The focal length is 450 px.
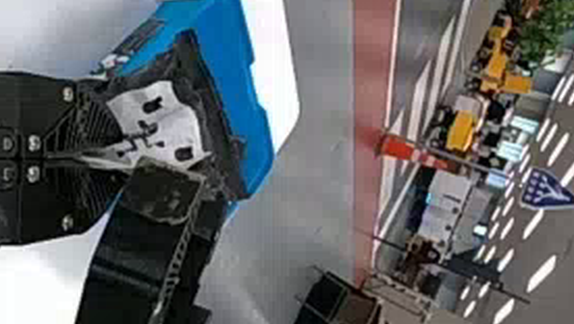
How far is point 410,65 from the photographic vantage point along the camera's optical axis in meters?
5.11

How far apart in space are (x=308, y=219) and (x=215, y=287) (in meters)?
1.32

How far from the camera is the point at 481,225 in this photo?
9.54 m

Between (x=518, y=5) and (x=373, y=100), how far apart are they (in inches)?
287.17

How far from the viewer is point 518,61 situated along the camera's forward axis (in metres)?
10.04

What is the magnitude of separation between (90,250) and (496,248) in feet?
32.72

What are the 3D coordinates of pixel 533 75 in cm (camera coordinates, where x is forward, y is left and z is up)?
(1016.9, -543.7, 191.4)

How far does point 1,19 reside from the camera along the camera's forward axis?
0.33m

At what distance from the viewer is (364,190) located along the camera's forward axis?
17.763 feet

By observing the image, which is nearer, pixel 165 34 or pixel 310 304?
pixel 165 34

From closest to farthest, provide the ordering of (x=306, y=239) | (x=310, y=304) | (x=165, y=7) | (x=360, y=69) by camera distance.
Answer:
(x=165, y=7)
(x=360, y=69)
(x=306, y=239)
(x=310, y=304)

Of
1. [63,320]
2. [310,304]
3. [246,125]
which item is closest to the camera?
[63,320]

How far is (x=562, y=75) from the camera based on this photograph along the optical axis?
10032mm

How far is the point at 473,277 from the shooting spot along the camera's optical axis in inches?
325.63

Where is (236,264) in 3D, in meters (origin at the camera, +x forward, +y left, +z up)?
(2.967, 0.340, -0.681)

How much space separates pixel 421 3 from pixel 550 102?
7.12 metres

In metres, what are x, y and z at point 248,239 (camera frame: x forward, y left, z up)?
(2.977, 0.258, -0.517)

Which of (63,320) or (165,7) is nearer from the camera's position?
(165,7)

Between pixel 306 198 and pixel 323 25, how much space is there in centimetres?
147.0

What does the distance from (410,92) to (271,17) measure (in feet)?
17.22

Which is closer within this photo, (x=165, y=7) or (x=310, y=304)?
(x=165, y=7)

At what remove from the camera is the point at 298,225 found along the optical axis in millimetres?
3766

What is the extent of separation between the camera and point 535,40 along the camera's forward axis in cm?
995.9
